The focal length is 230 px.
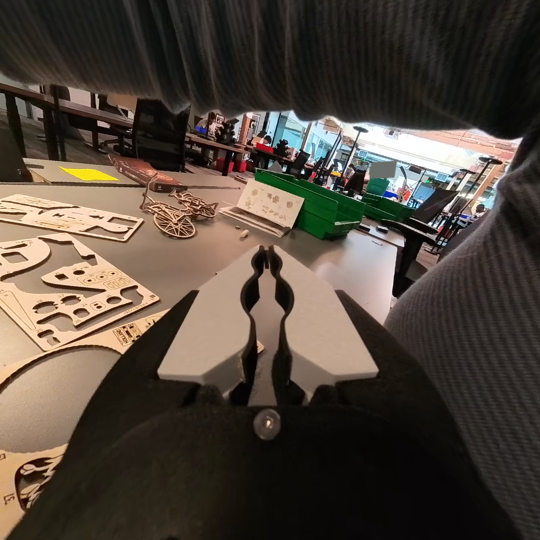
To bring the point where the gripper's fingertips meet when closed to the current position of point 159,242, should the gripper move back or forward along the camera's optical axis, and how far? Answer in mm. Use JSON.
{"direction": "forward", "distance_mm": 180}

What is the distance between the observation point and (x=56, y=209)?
32.4 centimetres

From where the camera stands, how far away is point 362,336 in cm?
7.6

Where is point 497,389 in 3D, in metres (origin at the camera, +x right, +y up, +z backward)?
(0.100, -0.052, -0.099)

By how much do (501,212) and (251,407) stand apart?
0.533 ft

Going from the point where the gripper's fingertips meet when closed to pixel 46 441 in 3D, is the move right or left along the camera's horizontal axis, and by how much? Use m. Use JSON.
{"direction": "left", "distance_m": 0.117}

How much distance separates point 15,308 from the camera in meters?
0.174

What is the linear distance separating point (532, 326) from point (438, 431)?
0.280ft

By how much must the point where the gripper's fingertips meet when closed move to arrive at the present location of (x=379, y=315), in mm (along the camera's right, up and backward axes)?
(162, -82, -183)

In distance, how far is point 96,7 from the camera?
13.1 cm

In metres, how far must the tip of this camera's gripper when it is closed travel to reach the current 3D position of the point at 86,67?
0.176

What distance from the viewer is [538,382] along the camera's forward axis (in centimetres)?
9.0

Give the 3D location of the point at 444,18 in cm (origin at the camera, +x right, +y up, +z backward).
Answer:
(8.1, 11.7, -10.6)

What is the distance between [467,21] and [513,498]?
20.5cm

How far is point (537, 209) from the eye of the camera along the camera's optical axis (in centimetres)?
10.2

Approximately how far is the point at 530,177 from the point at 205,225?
423 millimetres

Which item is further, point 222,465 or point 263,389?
point 263,389

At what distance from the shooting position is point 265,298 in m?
0.289

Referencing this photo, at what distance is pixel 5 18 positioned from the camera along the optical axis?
12.3cm

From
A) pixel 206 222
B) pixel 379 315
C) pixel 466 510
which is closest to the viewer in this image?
pixel 466 510

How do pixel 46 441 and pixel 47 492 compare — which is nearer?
pixel 47 492

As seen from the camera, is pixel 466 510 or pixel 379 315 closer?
pixel 466 510

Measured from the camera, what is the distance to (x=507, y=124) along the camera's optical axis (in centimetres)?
12.5

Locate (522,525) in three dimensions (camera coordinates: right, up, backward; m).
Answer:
(0.097, -0.098, -0.087)

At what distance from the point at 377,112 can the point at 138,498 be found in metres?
0.213

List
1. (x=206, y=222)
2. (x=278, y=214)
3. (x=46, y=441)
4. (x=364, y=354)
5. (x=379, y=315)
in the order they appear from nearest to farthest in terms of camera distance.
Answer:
(x=364, y=354) → (x=46, y=441) → (x=379, y=315) → (x=206, y=222) → (x=278, y=214)
